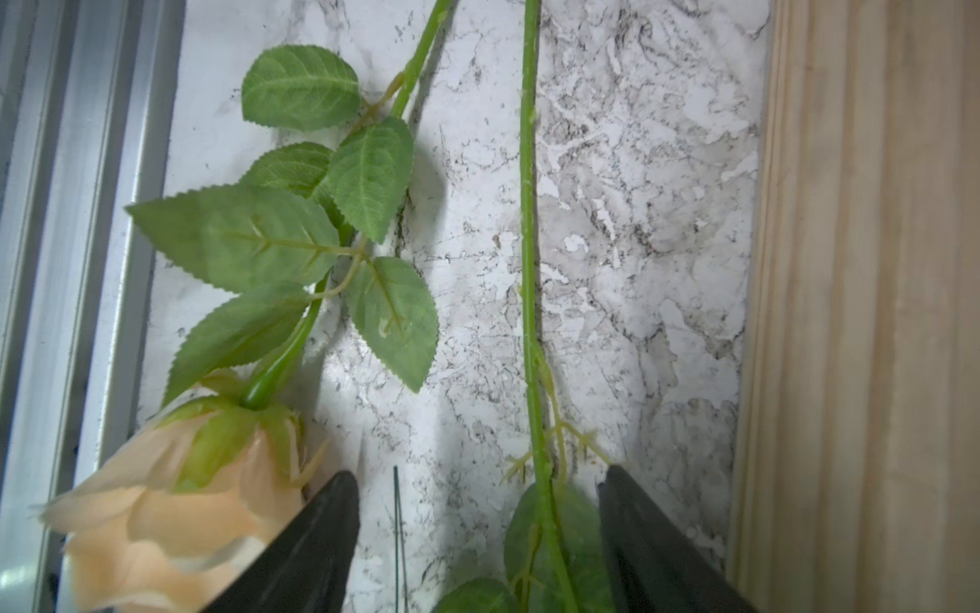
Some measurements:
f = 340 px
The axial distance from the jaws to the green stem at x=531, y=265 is 6.9 cm.
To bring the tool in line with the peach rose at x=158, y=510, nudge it left.
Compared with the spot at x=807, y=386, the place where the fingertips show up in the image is lower.
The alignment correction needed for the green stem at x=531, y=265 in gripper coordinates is 2.1 cm right and 3.6 cm up.
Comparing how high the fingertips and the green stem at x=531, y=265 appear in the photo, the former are lower.
